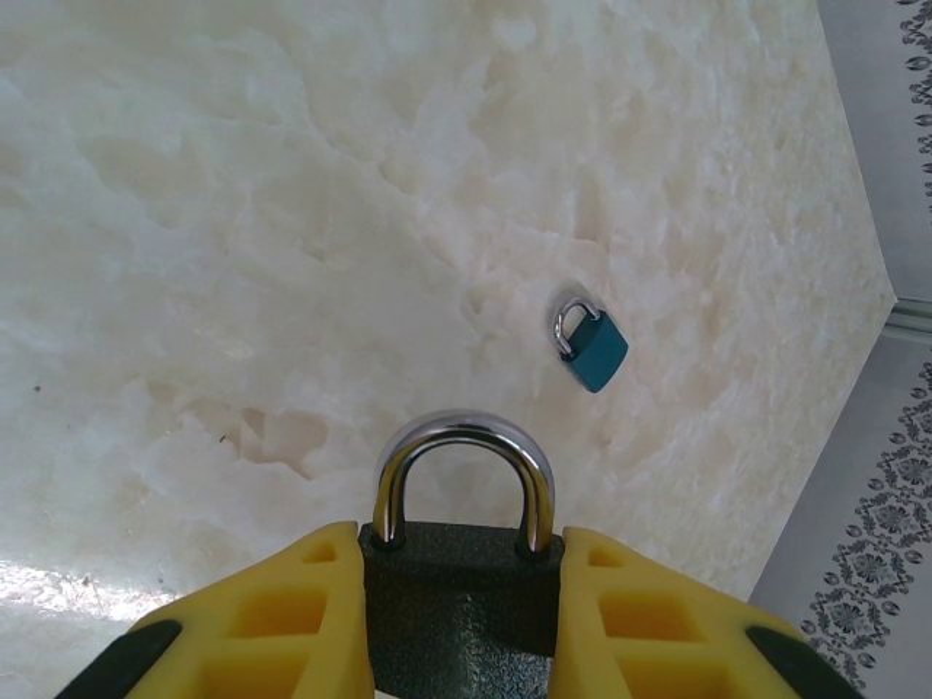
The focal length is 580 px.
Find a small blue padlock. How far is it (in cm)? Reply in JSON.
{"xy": [593, 353], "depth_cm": 32.4}
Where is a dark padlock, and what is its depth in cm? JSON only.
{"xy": [460, 596], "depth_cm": 8.1}
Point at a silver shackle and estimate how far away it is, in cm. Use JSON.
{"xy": [434, 430], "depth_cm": 8.1}
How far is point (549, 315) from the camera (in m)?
0.315
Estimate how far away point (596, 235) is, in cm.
32.2
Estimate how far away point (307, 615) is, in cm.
7.2
